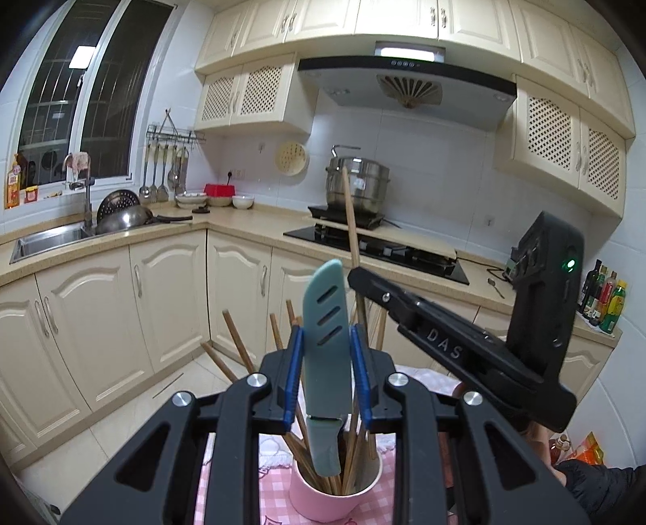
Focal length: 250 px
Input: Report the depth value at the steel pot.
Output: About 0.995 m
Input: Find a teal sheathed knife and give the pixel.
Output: (327, 355)
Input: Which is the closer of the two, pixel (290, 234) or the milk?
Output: No milk in view, so I can't say.
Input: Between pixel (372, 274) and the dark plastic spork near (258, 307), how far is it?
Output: I can't find the dark plastic spork in this picture.
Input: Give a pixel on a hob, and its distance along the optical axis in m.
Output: (376, 250), 0.935 m
